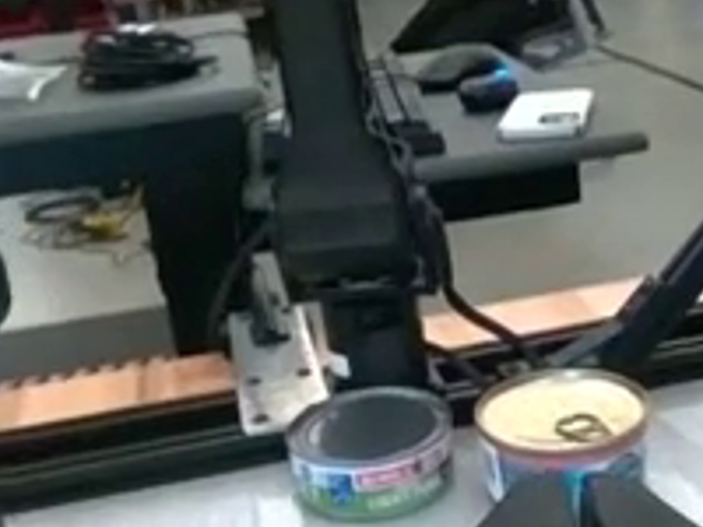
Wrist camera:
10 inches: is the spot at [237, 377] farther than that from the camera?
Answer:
Yes
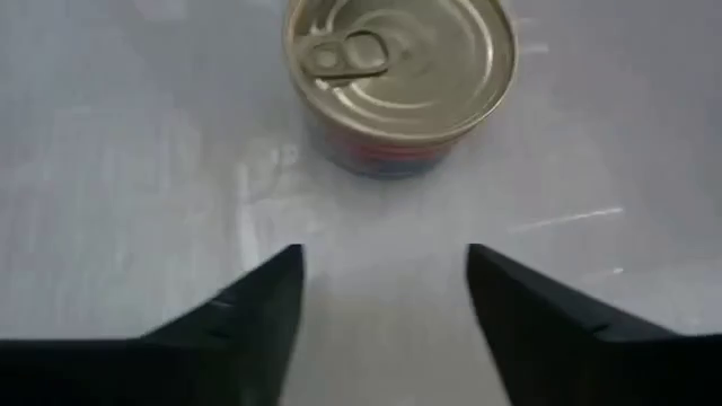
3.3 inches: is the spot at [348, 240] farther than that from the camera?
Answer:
Yes
